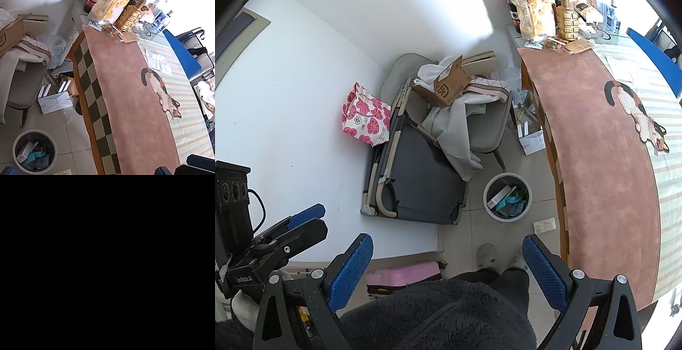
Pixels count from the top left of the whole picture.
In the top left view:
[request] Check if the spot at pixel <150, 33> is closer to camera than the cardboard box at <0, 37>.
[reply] no
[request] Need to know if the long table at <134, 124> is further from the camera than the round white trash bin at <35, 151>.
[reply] no
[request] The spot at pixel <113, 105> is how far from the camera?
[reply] approximately 611 millimetres
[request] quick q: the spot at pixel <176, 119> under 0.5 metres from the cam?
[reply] no
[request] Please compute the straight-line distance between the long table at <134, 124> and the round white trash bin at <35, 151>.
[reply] approximately 595 millimetres
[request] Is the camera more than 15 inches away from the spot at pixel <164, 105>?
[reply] yes
